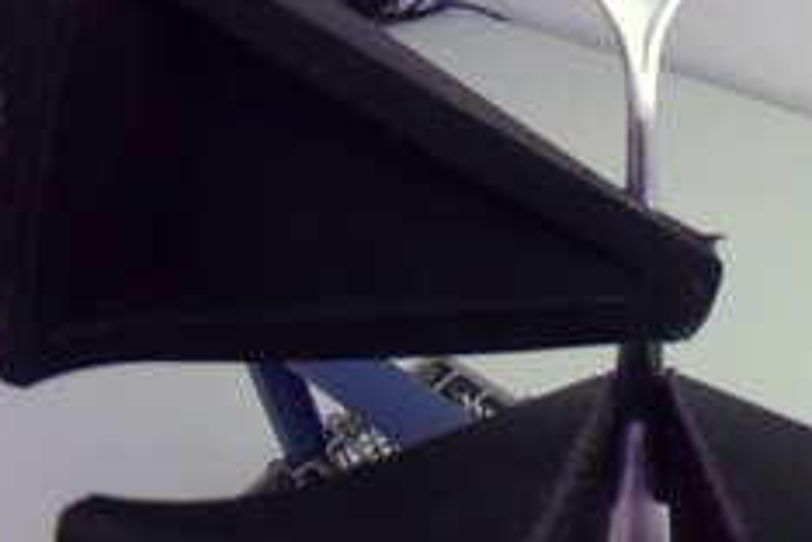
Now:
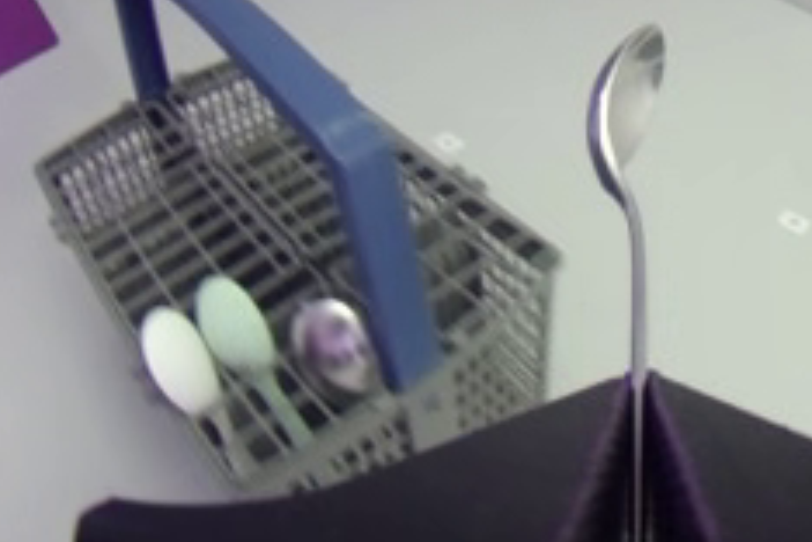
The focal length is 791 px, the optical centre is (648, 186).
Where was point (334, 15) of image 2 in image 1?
hidden
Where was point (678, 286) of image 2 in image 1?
out of view
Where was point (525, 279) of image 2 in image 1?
out of view
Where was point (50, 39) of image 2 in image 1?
hidden
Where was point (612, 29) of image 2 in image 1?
[745, 216]
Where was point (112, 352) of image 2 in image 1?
out of view
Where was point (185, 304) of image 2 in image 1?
out of view
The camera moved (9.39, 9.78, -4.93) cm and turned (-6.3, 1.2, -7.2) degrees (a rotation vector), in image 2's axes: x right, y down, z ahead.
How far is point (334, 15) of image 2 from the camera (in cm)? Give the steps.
Match in image 1: hidden, so can't triangulate
Depth by eye ~ 63.6 cm
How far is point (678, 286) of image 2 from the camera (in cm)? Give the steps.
Match in image 1: out of view, so can't triangulate
Depth by eye ~ 44.8 cm
